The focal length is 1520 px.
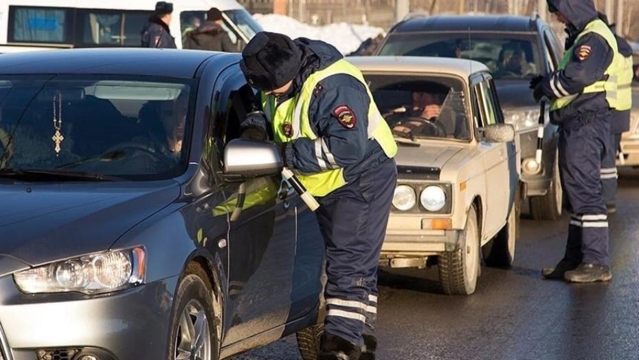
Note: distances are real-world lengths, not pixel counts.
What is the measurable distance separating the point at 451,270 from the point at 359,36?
1449 inches

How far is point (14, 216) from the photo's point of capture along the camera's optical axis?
18.9ft

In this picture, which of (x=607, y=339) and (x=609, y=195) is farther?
(x=609, y=195)

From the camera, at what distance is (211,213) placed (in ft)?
20.5

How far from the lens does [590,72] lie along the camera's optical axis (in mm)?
10586

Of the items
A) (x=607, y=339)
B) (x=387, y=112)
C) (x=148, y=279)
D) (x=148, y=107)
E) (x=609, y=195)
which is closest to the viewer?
(x=148, y=279)

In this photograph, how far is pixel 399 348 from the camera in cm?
831

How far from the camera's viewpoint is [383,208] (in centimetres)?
692

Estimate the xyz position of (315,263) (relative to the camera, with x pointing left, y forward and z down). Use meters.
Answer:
(0.02, 7.27, 0.40)

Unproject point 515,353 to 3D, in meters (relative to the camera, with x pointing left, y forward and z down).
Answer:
(-1.05, 8.14, 0.93)

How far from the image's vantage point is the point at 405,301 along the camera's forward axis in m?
9.94

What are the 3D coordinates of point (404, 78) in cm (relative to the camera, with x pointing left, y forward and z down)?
(-61, 1086, -72)

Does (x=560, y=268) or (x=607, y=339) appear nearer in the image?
(x=607, y=339)

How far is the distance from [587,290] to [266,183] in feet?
13.4

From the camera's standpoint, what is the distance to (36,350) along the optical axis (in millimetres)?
5435

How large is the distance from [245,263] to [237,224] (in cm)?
19

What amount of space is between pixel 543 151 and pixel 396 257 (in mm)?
3966

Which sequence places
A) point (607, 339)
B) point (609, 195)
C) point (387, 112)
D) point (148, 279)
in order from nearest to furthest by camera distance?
point (148, 279), point (607, 339), point (387, 112), point (609, 195)

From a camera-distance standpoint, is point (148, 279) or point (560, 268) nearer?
point (148, 279)

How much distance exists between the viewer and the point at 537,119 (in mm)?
13575

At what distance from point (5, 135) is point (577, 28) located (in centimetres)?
526

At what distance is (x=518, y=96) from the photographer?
13878mm

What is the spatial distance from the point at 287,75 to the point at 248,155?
45 centimetres
